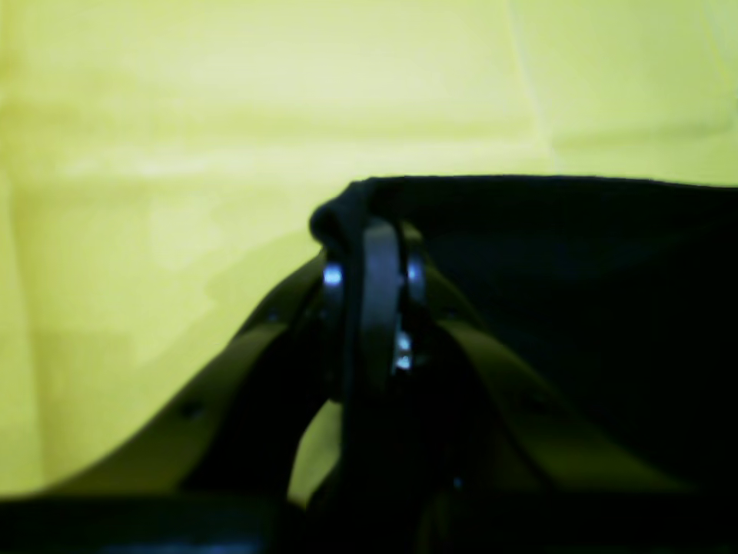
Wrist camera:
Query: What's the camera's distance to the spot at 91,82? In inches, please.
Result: 5.8 inches
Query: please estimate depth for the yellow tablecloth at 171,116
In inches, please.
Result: 6.1 inches
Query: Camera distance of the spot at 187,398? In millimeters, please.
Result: 66 millimeters
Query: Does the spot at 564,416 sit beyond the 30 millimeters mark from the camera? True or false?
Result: true
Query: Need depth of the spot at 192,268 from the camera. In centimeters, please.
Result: 14.5 centimeters
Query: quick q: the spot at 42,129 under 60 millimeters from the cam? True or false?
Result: false
